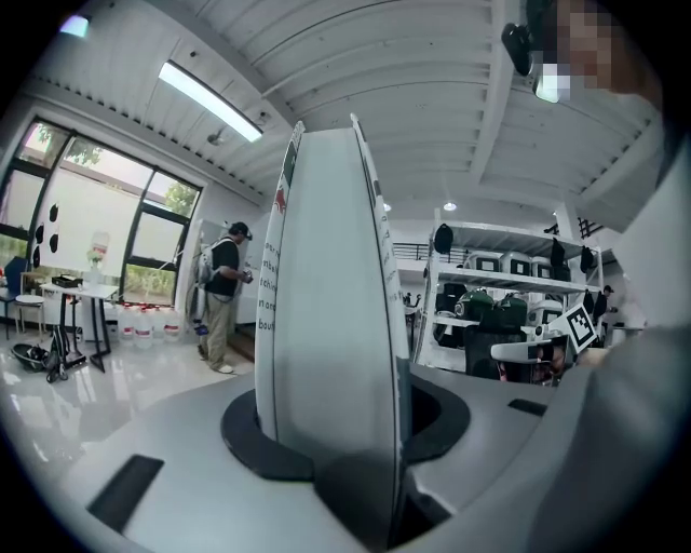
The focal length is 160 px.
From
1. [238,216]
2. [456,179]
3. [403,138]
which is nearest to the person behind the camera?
[403,138]

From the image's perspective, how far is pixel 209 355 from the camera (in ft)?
4.85

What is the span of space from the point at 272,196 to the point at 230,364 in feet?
10.45

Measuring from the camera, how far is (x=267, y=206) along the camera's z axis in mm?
3204

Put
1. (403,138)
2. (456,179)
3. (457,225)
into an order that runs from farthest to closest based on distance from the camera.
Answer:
(456,179)
(403,138)
(457,225)

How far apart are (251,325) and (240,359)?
106.8 cm

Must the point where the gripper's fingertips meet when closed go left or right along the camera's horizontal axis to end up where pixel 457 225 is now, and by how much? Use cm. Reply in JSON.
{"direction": "right", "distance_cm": 98.3}

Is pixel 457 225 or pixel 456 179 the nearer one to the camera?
pixel 457 225

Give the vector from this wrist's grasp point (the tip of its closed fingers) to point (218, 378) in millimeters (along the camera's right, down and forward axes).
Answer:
(-1384, 1042, 1230)

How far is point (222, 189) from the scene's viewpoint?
242.5cm

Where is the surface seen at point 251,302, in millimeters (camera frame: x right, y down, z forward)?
(-1727, 457, 2734)

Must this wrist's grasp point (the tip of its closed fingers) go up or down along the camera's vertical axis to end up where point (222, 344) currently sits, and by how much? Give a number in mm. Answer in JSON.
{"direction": "down", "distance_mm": 724}

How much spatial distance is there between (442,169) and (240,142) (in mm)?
2761

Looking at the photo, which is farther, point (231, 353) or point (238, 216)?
point (238, 216)

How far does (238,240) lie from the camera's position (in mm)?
1713

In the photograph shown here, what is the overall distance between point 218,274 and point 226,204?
6.428ft

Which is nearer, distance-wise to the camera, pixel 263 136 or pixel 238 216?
pixel 263 136

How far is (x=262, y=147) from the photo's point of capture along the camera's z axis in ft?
5.79

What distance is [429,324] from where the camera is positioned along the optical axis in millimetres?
1239

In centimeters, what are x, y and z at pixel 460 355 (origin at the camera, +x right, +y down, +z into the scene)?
(113.9, 77.0, 132.4)

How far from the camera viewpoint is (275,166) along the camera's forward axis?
219.4 centimetres

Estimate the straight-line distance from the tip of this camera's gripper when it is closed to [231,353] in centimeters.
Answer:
264.9

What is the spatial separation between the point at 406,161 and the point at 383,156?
0.996 ft

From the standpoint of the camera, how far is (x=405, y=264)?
23.441 ft

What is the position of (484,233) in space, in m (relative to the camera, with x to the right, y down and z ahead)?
(1.313, -0.419, 1.237)

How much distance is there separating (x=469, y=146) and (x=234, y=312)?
13.370 ft

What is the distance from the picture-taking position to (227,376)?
4.717 feet
